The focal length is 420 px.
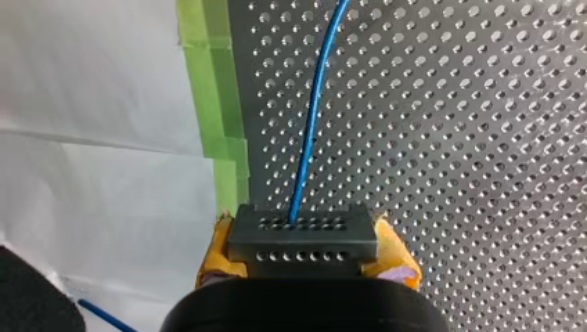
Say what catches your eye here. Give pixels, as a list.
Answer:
- connector (302, 233)

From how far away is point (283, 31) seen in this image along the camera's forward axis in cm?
38.3

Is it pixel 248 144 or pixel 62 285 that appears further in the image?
pixel 62 285

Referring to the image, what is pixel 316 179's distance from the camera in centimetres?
44.7

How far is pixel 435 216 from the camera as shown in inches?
17.29

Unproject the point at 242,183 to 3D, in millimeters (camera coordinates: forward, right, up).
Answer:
(469, -59, -6)

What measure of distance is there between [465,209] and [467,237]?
3.5 centimetres

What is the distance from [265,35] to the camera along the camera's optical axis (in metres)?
0.39

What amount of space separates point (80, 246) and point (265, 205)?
0.30m

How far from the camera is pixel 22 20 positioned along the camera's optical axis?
0.43 metres

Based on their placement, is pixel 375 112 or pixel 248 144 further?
pixel 248 144

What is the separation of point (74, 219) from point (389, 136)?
0.43m

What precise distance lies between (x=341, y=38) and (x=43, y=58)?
0.32 m

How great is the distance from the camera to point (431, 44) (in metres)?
0.36

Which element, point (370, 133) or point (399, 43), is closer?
point (399, 43)

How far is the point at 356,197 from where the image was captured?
44.8 cm

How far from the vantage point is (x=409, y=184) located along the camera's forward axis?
43.1cm

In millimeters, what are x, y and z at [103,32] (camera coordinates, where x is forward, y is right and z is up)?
(422, -194, 146)
